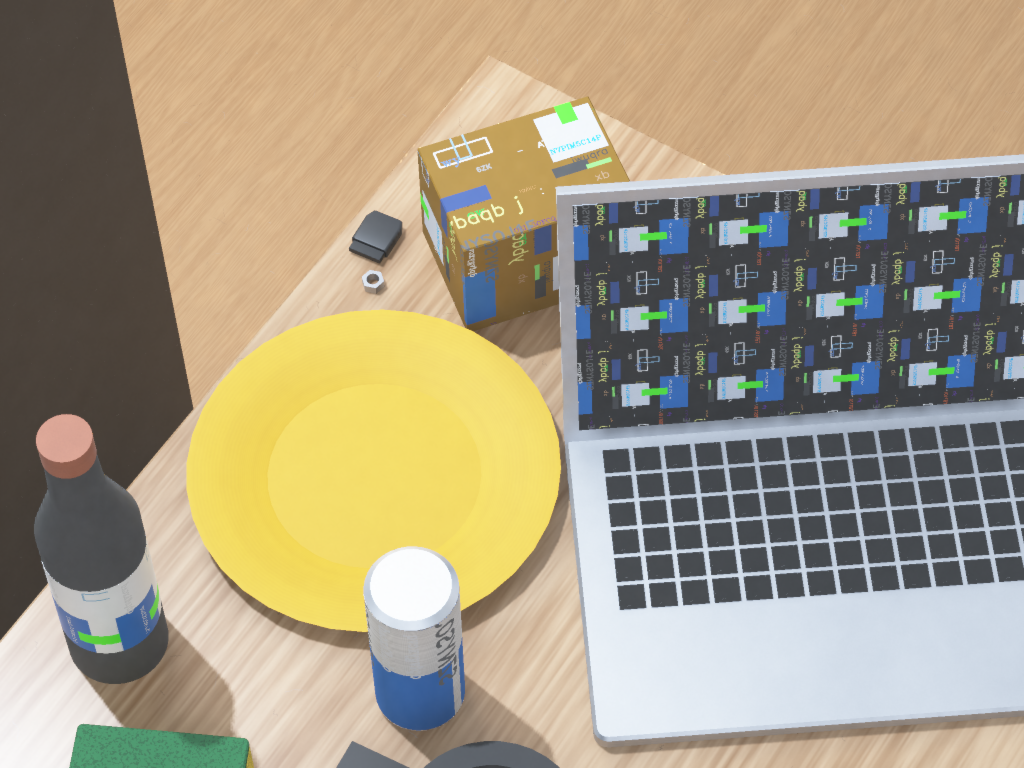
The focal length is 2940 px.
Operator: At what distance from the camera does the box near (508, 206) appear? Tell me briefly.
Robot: Seen from the camera, the box near (508, 206) lies at a depth of 1.81 m.
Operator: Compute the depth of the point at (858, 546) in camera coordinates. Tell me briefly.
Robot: The distance from the camera to the point at (858, 546) is 1.77 m.
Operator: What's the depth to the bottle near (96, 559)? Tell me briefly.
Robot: Along the camera's viewing axis, the bottle near (96, 559) is 1.62 m out.
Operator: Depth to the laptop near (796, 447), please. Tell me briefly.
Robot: In camera coordinates, the laptop near (796, 447) has a depth of 1.81 m.
